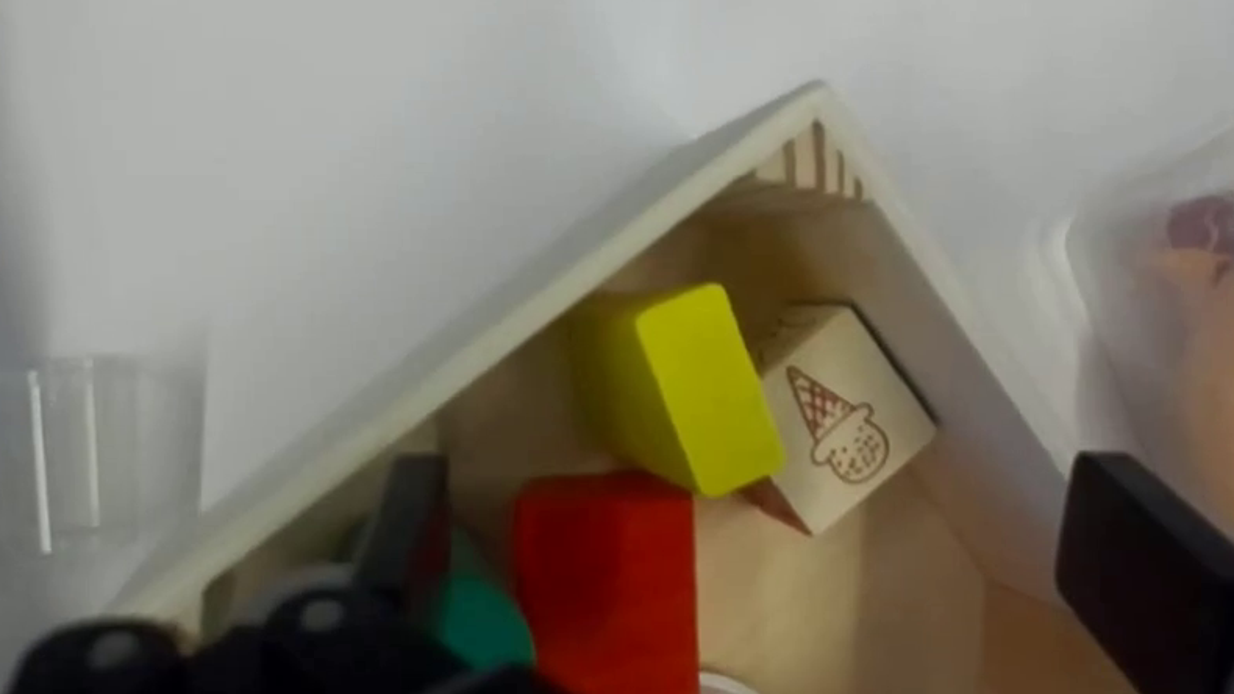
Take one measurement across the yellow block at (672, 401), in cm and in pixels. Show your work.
True size ≈ 3.2 cm
Opposite edges: (636, 296), (705, 494)
Apparent size = √((705 − 636)² + (494 − 296)²) = 210 px
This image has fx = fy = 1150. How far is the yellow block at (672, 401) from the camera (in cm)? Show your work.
Distance = focal length × true size / apparent size = 1150 × 3.2 / 210 = 17.5 cm
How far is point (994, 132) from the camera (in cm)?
24.5
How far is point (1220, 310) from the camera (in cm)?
21.6
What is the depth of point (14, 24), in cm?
21.0
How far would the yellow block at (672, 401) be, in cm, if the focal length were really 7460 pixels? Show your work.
Distance = focal length × true size / apparent size = 7460 × 3.2 / 210 = 113.7 cm
